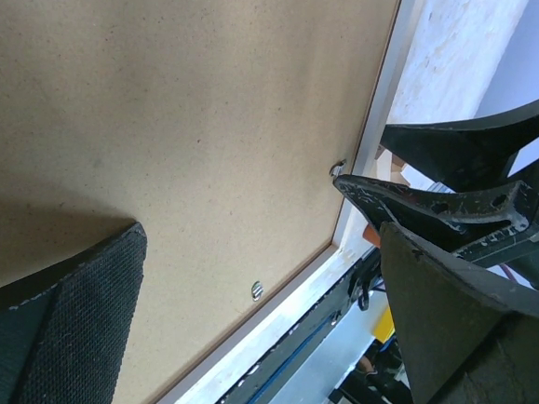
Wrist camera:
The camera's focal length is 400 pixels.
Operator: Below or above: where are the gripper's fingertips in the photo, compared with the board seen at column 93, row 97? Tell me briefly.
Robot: The gripper's fingertips appear below the board seen at column 93, row 97 in the photo.
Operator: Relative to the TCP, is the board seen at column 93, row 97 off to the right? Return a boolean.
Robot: false
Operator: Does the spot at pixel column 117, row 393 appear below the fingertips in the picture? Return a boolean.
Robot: True.
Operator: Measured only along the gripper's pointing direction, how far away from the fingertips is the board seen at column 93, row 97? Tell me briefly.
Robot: Close to 0.6 cm.
